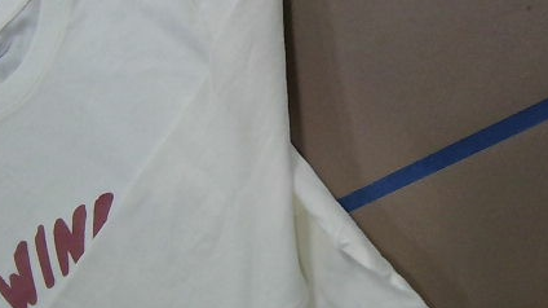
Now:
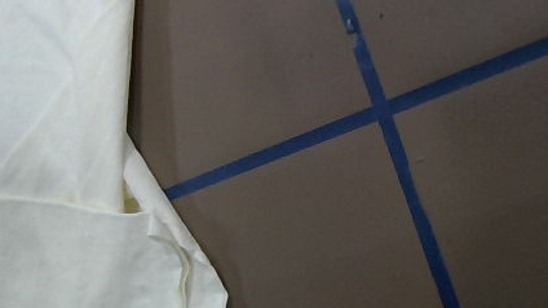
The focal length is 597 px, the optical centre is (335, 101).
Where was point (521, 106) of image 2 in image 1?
out of view
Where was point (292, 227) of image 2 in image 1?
[528, 226]
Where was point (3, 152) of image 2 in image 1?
[126, 175]
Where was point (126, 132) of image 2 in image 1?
[289, 132]
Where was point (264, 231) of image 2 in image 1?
[488, 235]
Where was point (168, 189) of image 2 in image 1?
[345, 198]
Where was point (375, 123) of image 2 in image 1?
out of view
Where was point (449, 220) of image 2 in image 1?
out of view
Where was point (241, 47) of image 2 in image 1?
[427, 10]
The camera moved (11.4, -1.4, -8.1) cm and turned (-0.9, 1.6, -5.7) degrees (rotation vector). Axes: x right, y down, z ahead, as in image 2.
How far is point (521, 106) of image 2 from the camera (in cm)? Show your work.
Match in image 1: out of view, so can't triangulate
Depth ~ 34.9 cm
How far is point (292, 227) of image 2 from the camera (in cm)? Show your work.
Match in image 1: (528, 226)
Lens distortion: small
Without the rotation = (528, 226) rotated by (0.9, -1.6, 5.7) degrees = (496, 233)
Shift in x = 496 - 292 = 204 px
Pixels from centre = 496 - 335 = 161 px
Depth = (focal length * move right - pixels from centre * move ahead) / shift = (597 * 11.4 - 161 * (-8.1)) / 204 = (6805.8 - (-1304.1)) / 204 = 8109.9 / 204 = 39.8 cm
